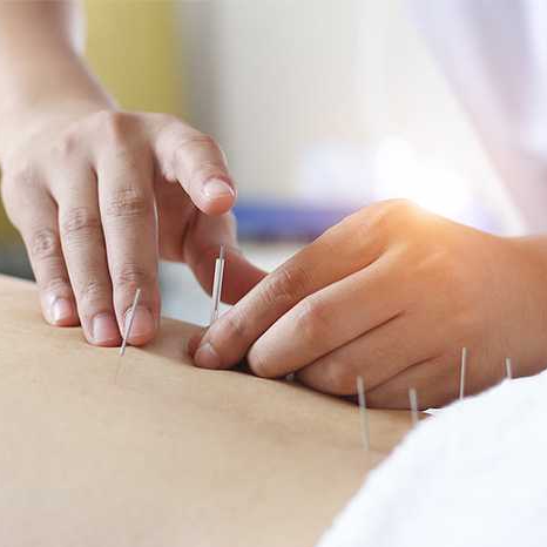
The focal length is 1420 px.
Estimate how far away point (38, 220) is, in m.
0.646
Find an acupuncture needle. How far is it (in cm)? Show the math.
Location: (217, 284)
Opposite edges: (211, 324), (222, 245)
Size in pixels = sqrt((222 - 211)**2 + (324 - 245)**2) = 80 px
Physical size ~ 3.4 cm
Distance from the camera = focal length * physical size / size in pixels = 1420 * 3.4 / 80 = 60.4 cm
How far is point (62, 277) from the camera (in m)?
0.615
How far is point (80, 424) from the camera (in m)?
0.490
